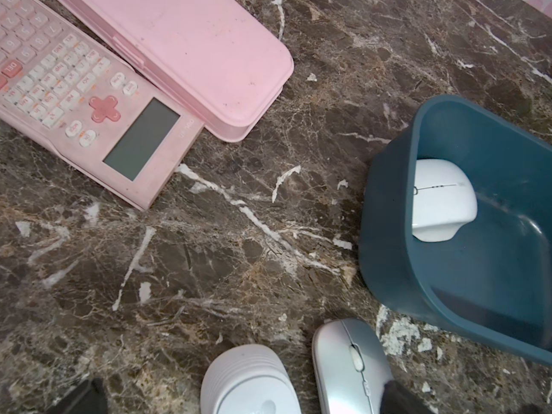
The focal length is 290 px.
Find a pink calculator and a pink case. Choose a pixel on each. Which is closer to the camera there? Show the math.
Pink calculator: pixel (11, 55), depth ≈ 18.5 cm
Pink case: pixel (176, 27), depth ≈ 20.8 cm
Comparison: 18.5 < 20.8
Closer: pink calculator
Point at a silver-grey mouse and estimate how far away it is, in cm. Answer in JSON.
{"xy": [353, 373], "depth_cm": 19.5}
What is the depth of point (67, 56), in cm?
19.4
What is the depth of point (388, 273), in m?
0.199
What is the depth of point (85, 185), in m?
0.195
